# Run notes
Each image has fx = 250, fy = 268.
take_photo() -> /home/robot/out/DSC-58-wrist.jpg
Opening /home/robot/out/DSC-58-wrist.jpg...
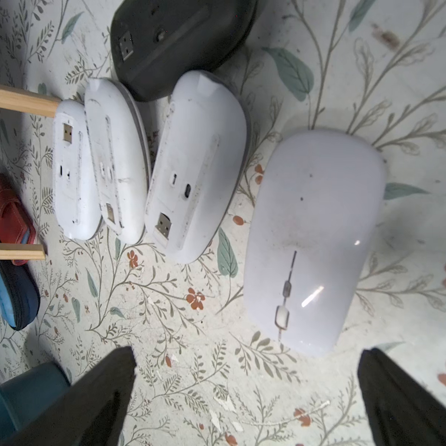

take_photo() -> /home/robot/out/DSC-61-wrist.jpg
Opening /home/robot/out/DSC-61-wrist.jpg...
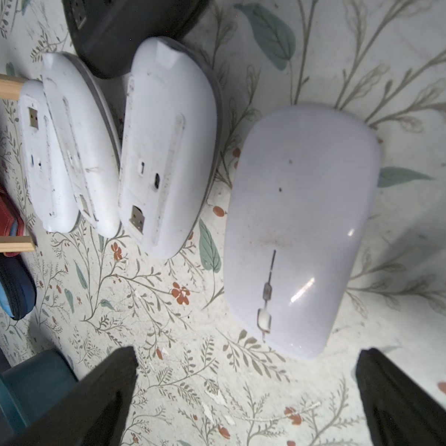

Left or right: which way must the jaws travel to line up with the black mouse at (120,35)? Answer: left
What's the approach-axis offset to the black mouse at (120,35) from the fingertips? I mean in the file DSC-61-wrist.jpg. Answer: about 0.076 m
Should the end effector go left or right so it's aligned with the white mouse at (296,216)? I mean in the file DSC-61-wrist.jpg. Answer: right
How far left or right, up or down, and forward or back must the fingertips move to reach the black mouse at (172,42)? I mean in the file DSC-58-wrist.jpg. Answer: 0.040 m left, 0.106 m up, 0.089 m forward
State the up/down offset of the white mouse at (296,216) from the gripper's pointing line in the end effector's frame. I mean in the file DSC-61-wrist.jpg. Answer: 0.046 m up
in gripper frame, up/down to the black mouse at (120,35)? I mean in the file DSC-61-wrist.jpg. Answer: 0.107 m up
